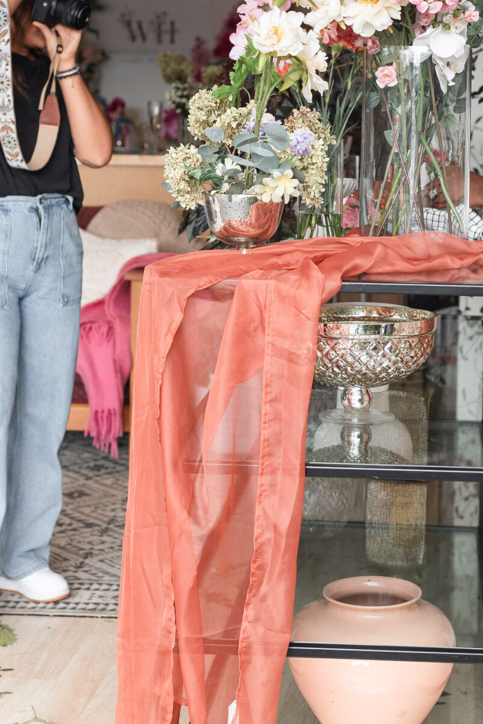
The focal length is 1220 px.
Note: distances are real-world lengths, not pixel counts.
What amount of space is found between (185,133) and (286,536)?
398 centimetres

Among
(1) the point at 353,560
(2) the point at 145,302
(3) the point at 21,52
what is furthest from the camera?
(3) the point at 21,52

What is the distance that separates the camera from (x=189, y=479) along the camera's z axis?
1768mm

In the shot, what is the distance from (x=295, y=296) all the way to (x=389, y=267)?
162mm

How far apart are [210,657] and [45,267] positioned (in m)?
1.16

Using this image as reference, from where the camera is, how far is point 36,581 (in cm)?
292

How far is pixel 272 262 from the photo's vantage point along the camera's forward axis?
5.72ft

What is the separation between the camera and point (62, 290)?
2745mm

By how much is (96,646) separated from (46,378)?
59cm

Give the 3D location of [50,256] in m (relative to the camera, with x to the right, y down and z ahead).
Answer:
(-0.42, -0.23, 2.70)

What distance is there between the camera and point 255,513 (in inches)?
69.1

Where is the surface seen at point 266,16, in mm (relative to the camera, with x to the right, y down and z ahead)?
(35, -508, 1762)

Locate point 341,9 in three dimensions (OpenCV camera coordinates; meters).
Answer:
(0.15, -0.52, 1.77)

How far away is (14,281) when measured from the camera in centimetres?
267

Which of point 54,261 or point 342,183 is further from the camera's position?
point 54,261

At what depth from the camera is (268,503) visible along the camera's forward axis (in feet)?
5.71

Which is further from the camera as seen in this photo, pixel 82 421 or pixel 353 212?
pixel 82 421

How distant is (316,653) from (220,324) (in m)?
0.50

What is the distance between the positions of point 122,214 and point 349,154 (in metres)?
2.55

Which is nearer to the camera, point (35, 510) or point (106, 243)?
point (35, 510)

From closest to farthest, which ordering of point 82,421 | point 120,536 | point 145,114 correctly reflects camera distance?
point 120,536 < point 82,421 < point 145,114

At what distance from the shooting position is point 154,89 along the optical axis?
7321 mm

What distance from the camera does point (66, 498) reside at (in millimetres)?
3721
